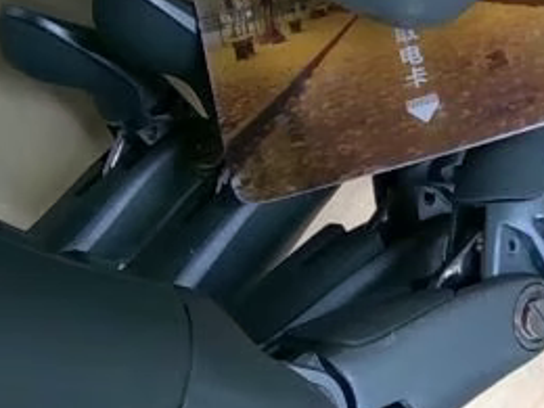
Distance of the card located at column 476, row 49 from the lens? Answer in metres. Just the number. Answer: 0.121
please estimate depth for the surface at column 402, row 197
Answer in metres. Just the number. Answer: 0.139
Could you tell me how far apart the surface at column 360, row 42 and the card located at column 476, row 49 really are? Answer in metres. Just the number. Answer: 0.016
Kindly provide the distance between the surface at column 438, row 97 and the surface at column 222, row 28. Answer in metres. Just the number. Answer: 0.032
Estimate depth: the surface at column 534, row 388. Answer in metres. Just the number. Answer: 0.208
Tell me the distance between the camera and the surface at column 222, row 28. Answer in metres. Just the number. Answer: 0.129
